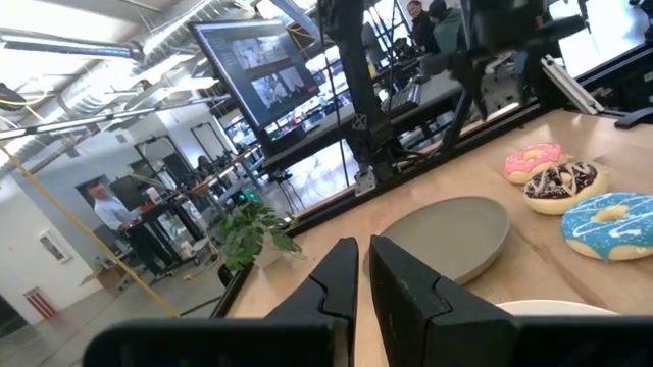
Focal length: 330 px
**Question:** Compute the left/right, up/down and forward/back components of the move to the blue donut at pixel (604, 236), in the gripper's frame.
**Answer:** 23.1 cm right, 8.3 cm down and 15.9 cm forward

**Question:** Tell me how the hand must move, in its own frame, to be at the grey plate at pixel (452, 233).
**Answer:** 15.6 cm right, 15.8 cm down and 30.4 cm forward

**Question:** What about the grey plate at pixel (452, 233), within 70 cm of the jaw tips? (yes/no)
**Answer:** yes

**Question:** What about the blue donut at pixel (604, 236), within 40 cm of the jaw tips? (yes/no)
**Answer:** yes

